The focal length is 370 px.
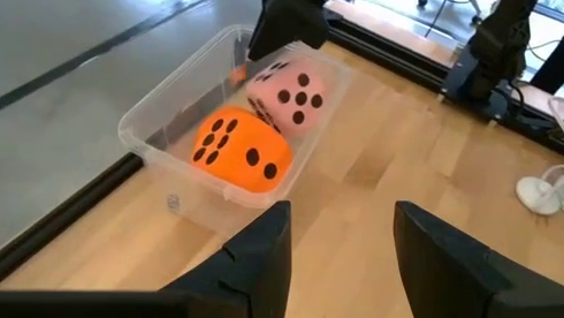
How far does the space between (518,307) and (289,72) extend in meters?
0.454

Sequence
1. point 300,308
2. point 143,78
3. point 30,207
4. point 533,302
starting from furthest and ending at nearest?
1. point 143,78
2. point 30,207
3. point 300,308
4. point 533,302

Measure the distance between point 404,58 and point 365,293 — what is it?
0.583m

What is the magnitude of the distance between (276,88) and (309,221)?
217 millimetres

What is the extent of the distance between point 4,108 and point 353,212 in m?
1.817

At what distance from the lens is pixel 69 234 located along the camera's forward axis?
51.4 cm

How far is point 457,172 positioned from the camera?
2.281 ft

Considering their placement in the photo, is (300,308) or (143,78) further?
(143,78)

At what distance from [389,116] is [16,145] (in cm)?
158.7

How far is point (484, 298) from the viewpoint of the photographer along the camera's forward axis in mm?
60

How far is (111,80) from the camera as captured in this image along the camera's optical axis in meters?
1.936

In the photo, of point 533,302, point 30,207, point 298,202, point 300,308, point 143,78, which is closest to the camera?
point 533,302

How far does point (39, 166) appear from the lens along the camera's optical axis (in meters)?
1.568

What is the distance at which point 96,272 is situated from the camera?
48.3 cm

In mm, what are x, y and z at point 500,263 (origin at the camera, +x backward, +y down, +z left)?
(-67, 19, -41)

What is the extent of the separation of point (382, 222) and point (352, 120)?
233 millimetres

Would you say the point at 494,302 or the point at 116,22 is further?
the point at 116,22

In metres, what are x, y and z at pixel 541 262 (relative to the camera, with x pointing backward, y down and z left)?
(-0.610, 0.177, -0.446)

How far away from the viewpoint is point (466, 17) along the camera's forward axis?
106.35 inches

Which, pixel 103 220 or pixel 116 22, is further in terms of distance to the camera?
pixel 116 22

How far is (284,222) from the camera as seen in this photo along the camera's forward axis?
0.095m

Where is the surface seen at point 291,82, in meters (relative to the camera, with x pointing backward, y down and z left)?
(-0.483, -0.099, -0.014)

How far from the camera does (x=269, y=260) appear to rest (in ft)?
0.242
